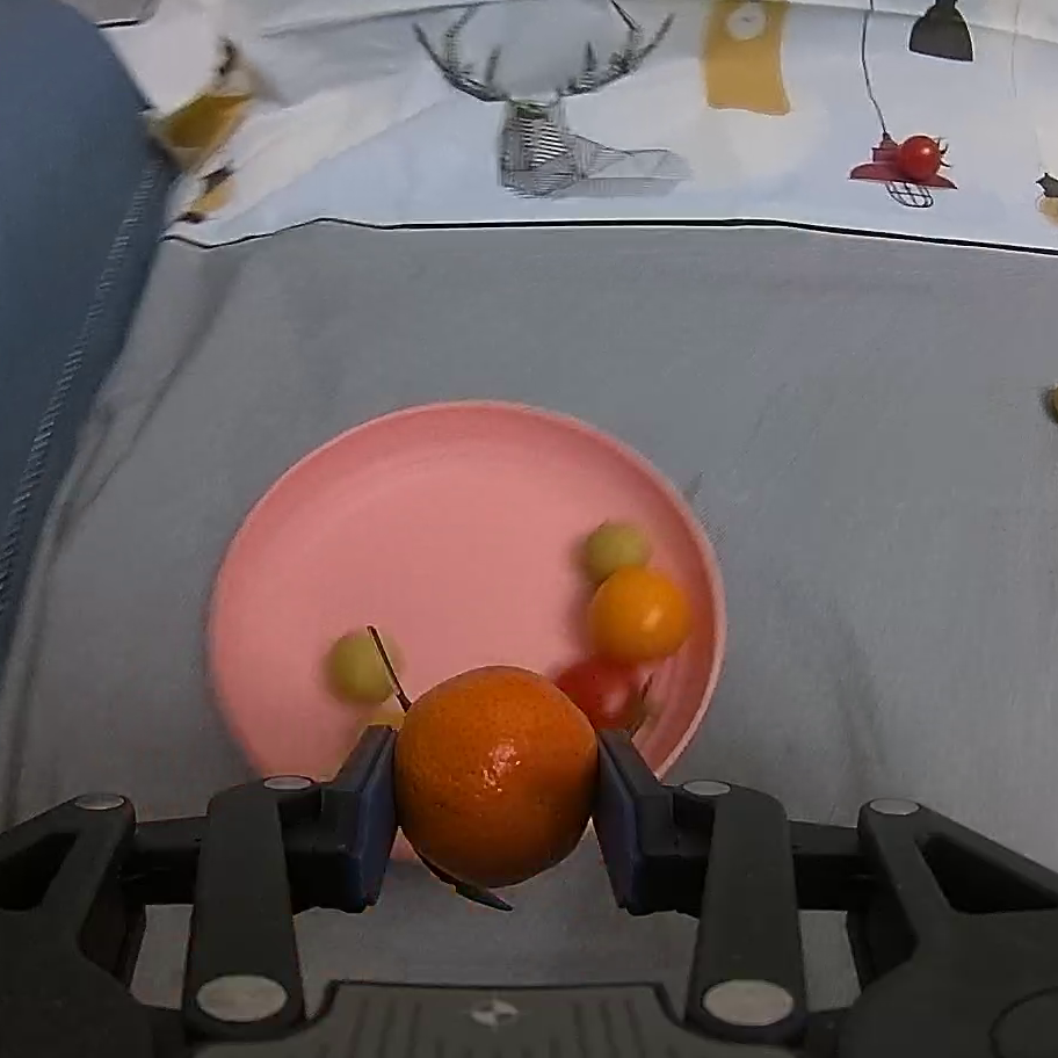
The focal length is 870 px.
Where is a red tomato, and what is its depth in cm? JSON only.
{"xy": [610, 693], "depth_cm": 31.1}
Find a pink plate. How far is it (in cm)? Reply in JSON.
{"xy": [436, 524], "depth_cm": 37.1}
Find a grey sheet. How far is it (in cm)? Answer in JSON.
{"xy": [944, 572], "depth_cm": 35.6}
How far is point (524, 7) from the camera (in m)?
0.523
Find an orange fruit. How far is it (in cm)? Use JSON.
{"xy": [494, 755], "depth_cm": 12.9}
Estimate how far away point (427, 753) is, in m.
0.132
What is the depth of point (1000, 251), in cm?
47.6
